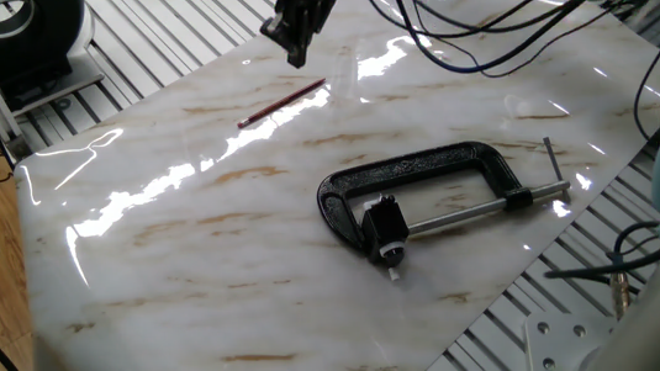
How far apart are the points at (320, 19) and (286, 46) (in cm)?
6.6
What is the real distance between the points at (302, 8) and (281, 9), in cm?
2.6
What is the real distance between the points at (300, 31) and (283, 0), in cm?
5.4
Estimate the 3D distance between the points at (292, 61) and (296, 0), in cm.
10.1
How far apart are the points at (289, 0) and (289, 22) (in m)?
0.035
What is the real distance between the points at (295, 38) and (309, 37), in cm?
2.4
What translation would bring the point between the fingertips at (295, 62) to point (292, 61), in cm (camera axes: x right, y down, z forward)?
-0.3, 0.2, -2.1
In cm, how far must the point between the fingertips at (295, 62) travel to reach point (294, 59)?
2.1
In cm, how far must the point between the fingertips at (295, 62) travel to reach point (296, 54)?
2.4
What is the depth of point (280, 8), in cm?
66.6
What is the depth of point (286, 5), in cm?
65.8
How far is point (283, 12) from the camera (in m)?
0.663
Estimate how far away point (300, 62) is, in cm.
75.4
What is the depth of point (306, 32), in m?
0.724
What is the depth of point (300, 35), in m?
0.705
